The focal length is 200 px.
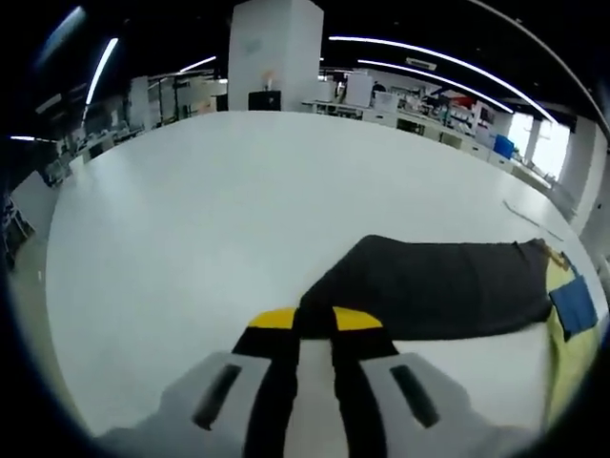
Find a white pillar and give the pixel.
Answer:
[274, 53]

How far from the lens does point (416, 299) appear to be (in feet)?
0.45

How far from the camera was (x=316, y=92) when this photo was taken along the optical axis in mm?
2111

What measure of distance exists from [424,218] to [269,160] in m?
0.30

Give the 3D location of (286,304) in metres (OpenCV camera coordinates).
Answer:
(-0.020, 0.059, 0.140)

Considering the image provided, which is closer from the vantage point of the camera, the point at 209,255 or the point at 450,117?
the point at 209,255

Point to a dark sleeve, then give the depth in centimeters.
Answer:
[438, 286], 14.6 centimeters

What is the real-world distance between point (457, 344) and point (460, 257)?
0.338 ft

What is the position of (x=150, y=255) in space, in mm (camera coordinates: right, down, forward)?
(-171, 31, 158)

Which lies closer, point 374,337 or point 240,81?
point 374,337

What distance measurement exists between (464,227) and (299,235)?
233mm

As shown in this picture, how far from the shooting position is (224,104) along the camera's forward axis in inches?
103.92

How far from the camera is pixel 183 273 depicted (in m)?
0.15

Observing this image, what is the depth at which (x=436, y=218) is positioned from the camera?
0.801ft

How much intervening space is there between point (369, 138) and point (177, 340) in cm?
65.7

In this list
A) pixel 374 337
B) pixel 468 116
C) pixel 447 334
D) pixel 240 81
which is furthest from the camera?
pixel 468 116

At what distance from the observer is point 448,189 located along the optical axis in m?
0.33

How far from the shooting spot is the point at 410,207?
262 millimetres

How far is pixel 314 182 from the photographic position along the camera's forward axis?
1.003 feet
